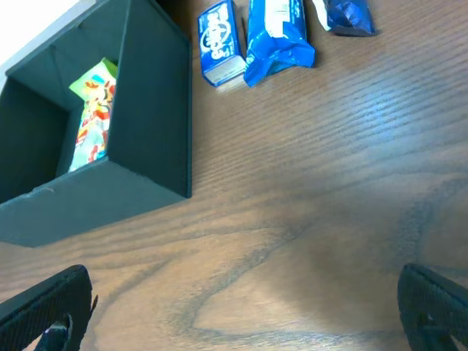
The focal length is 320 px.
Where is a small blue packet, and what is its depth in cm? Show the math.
Location: (280, 50)
Opposite edges: (249, 43), (307, 43)
Size in the image = 307 - 249 = 58 px
Actual size ≈ 4.1 cm
Distance = focal length · actual size / size in the image = 320 · 4.1 / 58 = 22.6 cm
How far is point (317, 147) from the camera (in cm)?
20.9
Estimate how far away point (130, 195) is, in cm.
23.5
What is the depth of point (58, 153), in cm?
37.4
